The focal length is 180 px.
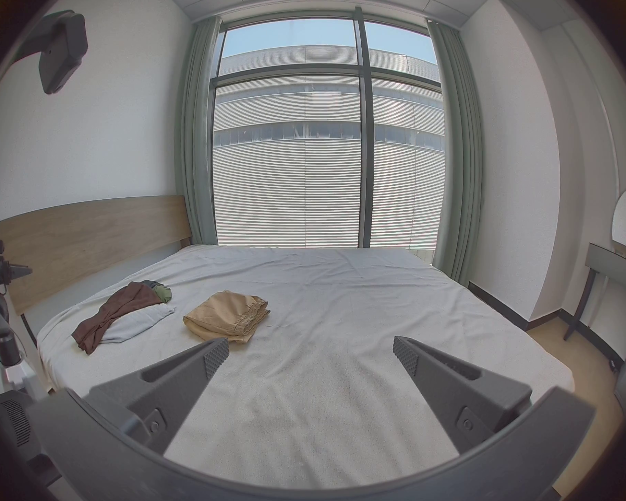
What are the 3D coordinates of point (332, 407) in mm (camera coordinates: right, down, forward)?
(40, 314, 286)

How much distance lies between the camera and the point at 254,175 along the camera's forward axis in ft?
4.767

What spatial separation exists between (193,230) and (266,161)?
0.920 m

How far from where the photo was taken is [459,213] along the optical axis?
4.177 ft

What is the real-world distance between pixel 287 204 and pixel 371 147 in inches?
33.95

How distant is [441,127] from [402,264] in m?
1.373

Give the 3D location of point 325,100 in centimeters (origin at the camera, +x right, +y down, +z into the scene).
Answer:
(11.2, -132.1, 127.9)

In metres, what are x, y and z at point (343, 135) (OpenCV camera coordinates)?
(0.269, -0.998, 1.367)

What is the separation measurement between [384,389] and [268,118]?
6.128 feet

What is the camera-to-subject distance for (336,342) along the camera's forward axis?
18.24 inches

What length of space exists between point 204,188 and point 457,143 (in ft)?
7.394

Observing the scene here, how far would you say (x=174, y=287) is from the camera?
73.6 centimetres

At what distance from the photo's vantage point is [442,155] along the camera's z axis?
50.21 inches

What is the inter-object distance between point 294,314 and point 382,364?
0.333m

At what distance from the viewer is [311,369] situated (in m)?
0.379

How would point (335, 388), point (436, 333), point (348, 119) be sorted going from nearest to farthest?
1. point (335, 388)
2. point (436, 333)
3. point (348, 119)

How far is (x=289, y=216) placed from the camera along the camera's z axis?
1.540 m

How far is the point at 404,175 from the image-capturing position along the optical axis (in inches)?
53.32

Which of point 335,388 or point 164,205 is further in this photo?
point 164,205

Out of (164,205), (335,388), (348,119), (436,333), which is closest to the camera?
(335,388)

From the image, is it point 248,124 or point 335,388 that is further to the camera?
point 248,124

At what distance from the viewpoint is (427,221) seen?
143.3 cm

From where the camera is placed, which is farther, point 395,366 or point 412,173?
point 412,173
